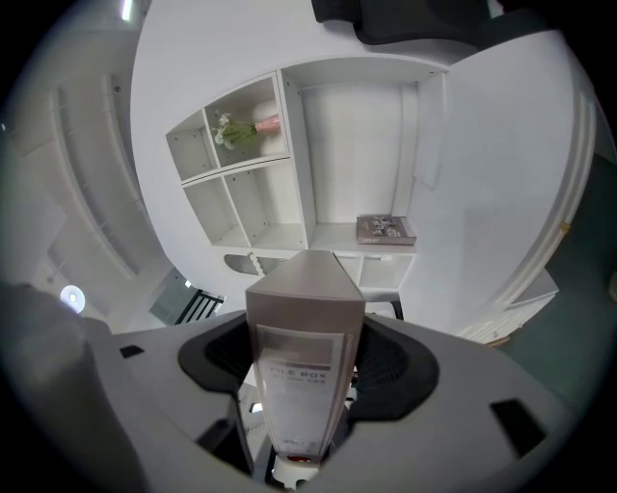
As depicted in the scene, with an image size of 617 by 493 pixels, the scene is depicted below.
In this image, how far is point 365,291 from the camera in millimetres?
1202

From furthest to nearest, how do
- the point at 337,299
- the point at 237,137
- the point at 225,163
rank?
the point at 225,163 > the point at 237,137 > the point at 337,299

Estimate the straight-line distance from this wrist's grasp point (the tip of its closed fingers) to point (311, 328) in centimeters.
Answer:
4.5

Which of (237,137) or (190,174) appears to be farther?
(190,174)

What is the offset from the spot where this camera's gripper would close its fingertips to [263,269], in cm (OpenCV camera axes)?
(-26.0, 10.3, 76.1)

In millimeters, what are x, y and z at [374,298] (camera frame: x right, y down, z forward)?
(624, 504, 1237)

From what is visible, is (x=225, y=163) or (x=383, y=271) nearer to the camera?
(x=225, y=163)

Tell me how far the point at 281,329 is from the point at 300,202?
0.525 metres

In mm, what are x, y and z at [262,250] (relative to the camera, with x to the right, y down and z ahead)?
(-234, 37, 749)

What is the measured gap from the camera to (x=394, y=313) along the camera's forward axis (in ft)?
3.149

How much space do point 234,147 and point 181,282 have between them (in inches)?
152.74

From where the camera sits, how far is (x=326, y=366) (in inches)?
2.52

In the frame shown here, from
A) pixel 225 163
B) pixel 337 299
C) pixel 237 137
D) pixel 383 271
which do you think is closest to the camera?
pixel 337 299

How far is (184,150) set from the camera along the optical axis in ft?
1.823

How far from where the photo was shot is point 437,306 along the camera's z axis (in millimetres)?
397

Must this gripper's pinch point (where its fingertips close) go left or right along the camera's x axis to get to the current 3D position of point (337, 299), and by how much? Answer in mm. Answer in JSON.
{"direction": "right", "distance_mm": 21}

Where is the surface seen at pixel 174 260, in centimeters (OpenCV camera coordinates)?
(-214.2, 27.2, 188.1)

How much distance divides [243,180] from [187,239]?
124.6cm

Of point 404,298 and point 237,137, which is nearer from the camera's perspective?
point 237,137

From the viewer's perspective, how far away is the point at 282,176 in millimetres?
734

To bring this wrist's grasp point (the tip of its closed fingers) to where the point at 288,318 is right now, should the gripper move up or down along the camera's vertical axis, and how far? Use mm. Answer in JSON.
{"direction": "up", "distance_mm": 17}

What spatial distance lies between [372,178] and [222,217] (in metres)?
0.943

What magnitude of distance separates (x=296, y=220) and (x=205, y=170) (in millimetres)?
642

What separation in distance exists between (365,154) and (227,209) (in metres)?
0.908

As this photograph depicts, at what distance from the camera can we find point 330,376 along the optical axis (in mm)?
64

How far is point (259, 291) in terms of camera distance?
6.8 centimetres

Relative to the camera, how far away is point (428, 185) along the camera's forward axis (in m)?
0.460
